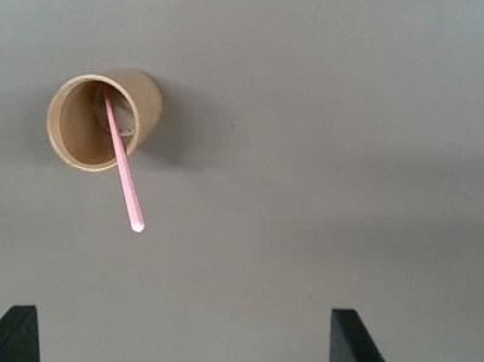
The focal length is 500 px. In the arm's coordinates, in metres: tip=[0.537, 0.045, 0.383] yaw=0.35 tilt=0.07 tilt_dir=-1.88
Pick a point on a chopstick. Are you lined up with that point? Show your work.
Chopstick: at (123, 170)
Going straight down, the gripper lands at: (224, 134)
Error right in the image ≈ -0.076 m
Error up in the image ≈ -0.005 m
Image right, in the arm's axes = (cos(yaw), sin(yaw)) = (cos(0.35), sin(0.35)) = (0.939, 0.343)
Image up, in the arm's axes = (-sin(yaw), cos(yaw)) = (-0.343, 0.939)
Move = error right × image right + error up × image up = -0.076 × (0.939, 0.343) + (-0.005) × (-0.343, 0.939) = (-0.070, -0.031) m
Target = tip + move = (0.537, 0.045) + (-0.070, -0.031) = (0.467, 0.014) m
Distance to move = √((-0.070)² + (-0.031)²) = 0.077 m
Lined up (within 0.02 m)? 0.077 ≥ 0.02, so no
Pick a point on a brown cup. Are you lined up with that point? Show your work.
Brown cup: at (96, 120)
Going straight down, the gripper lands at: (224, 134)
Error right in the image ≈ -0.132 m
Error up in the image ≈ 0.020 m
Image right, in the arm's axes = (cos(yaw), sin(yaw)) = (cos(0.35), sin(0.35)) = (0.939, 0.343)
Image up, in the arm's axes = (-sin(yaw), cos(yaw)) = (-0.343, 0.939)
Move = error right × image right + error up × image up = -0.132 × (0.939, 0.343) + 0.020 × (-0.343, 0.939) = (-0.131, -0.026) m
Target = tip + move = (0.537, 0.045) + (-0.131, -0.026) = (0.406, 0.019) m
Distance to move = √((-0.131)² + (-0.026)²) = 0.134 m
Lined up (within 0.02 m)? 0.134 ≥ 0.02, so no
